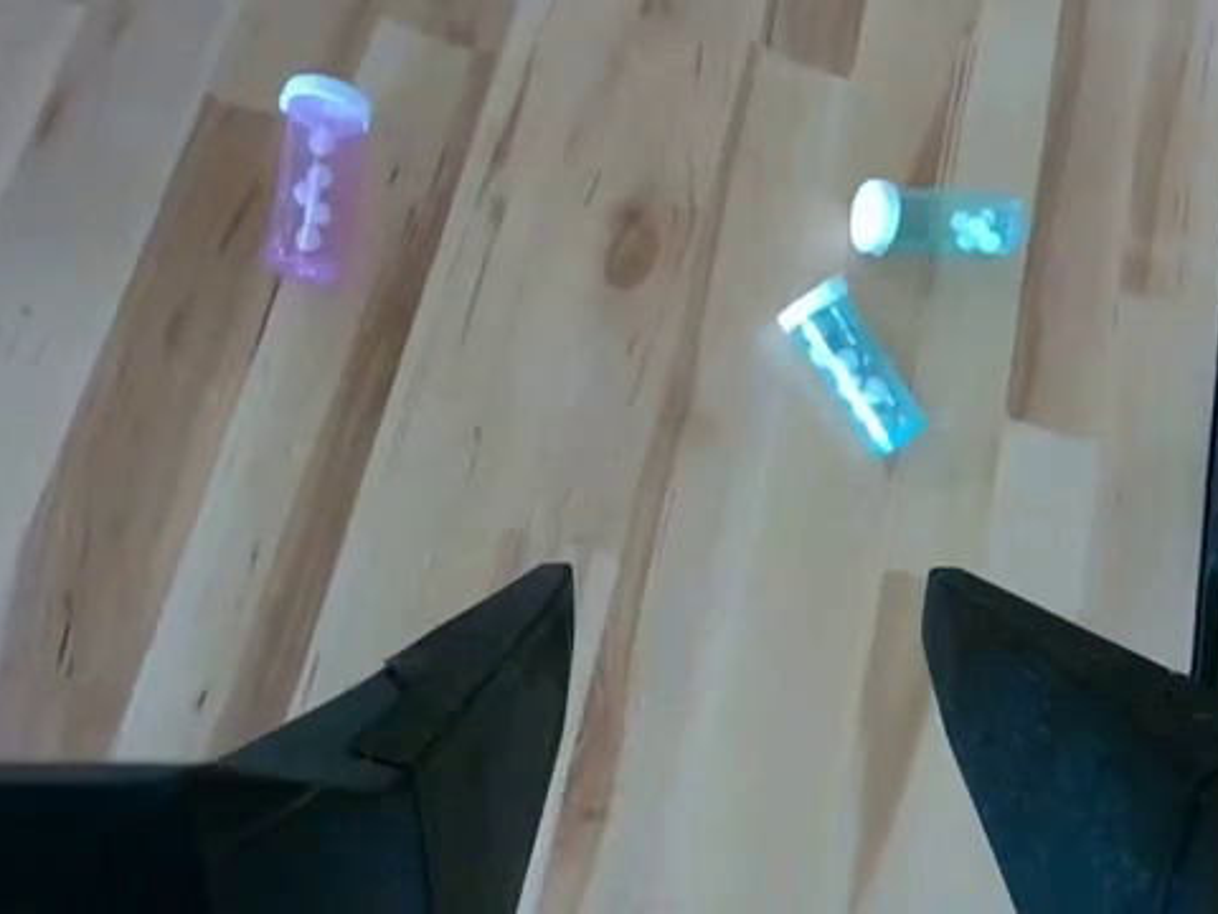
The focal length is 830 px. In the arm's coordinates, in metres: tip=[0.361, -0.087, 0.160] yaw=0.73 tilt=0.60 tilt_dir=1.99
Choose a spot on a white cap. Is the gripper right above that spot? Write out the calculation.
White cap: pixel (874, 217)
Where the gripper would land: (616, 628)
Offset right in the picture ≈ 0.092 m
Offset up in the picture ≈ 0.150 m
Picture right, in the arm's axes = (cos(yaw), sin(yaw)) = (cos(0.73), sin(0.73)) = (0.745, 0.667)
Picture up, in the arm's axes = (-sin(yaw), cos(yaw)) = (-0.667, 0.745)
Move = offset right · picture right + offset up · picture up = 0.092 · (0.745, 0.667) + 0.150 · (-0.667, 0.745) = (-0.032, 0.173) m
Target = tip + move = (0.361, -0.087) + (-0.032, 0.173) = (0.329, 0.086) m
Length of the move = √((-0.032)² + 0.173²) = 0.176 m
Lined up (within 0.02 m)? 0.176 ≥ 0.02, so no
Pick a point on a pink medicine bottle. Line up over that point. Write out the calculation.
Pink medicine bottle: pixel (326, 110)
Where the gripper would land: (616, 628)
Offset right in the picture ≈ -0.102 m
Offset up in the picture ≈ 0.165 m
Picture right, in the arm's axes = (cos(yaw), sin(yaw)) = (cos(0.73), sin(0.73)) = (0.745, 0.667)
Picture up, in the arm's axes = (-sin(yaw), cos(yaw)) = (-0.667, 0.745)
Move = offset right · picture right + offset up · picture up = -0.102 · (0.745, 0.667) + 0.165 · (-0.667, 0.745) = (-0.186, 0.055) m
Target = tip + move = (0.361, -0.087) + (-0.186, 0.055) = (0.175, -0.032) m
Length of the move = √((-0.186)² + 0.055²) = 0.194 m
Already lined up (within 0.02 m)? 0.194 ≥ 0.02, so no
